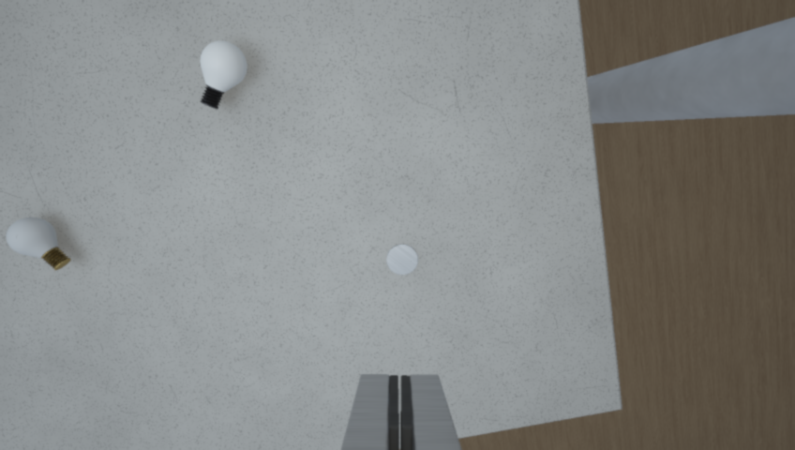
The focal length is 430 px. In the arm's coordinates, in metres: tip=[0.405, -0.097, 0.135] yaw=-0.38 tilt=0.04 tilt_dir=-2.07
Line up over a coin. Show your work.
Coin: pixel (402, 259)
Going straight down, the gripper lands at: (397, 238)
Offset right in the picture ~ 0.004 m
Offset up in the picture ~ -0.015 m
Picture right, in the arm's axes = (cos(yaw), sin(yaw)) = (cos(-0.38), sin(-0.38)) = (0.929, -0.371)
Picture up, in the arm's axes = (-sin(yaw), cos(yaw)) = (0.371, 0.929)
Move = offset right * picture right + offset up * picture up = 0.004 * (0.929, -0.371) + (-0.015) * (0.371, 0.929) = (-0.002, -0.015) m
Target = tip + move = (0.405, -0.097) + (-0.002, -0.015) = (0.403, -0.112) m
Distance to move = sqrt((-0.002)**2 + (-0.015)**2) = 0.015 m
Lined up to begin with (within 0.02 m)? 0.015 < 0.02, so yes
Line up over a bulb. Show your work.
Bulb: pixel (221, 70)
Going straight down, the gripper lands at: (397, 238)
Offset right in the picture ~ -0.109 m
Offset up in the picture ~ 0.111 m
Picture right, in the arm's axes = (cos(yaw), sin(yaw)) = (cos(-0.38), sin(-0.38)) = (0.929, -0.371)
Picture up, in the arm's axes = (-sin(yaw), cos(yaw)) = (0.371, 0.929)
Move = offset right * picture right + offset up * picture up = -0.109 * (0.929, -0.371) + 0.111 * (0.371, 0.929) = (-0.060, 0.144) m
Target = tip + move = (0.405, -0.097) + (-0.060, 0.144) = (0.345, 0.047) m
Distance to move = sqrt((-0.060)**2 + 0.144**2) = 0.156 m
Lined up to begin with (within 0.02 m)? 0.156 >= 0.02, so no
